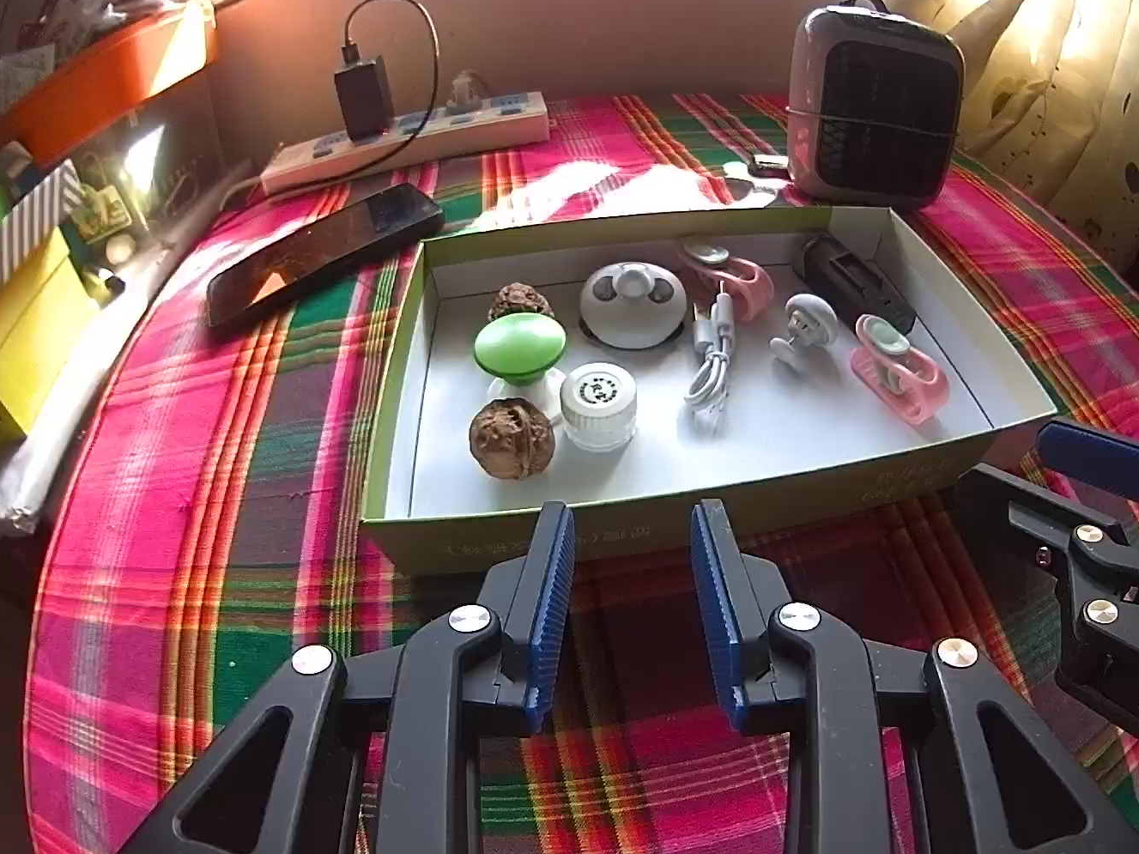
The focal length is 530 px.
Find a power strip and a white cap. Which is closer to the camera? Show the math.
Power strip: at (503, 121), depth ≈ 37.7 cm
White cap: at (598, 392), depth ≈ 18.4 cm
Compare the depths: 18.4 < 37.7
Closer: white cap
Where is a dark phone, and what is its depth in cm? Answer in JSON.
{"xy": [379, 226], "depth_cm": 28.7}
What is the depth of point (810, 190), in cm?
31.9
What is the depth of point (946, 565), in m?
0.154
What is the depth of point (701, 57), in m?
0.502
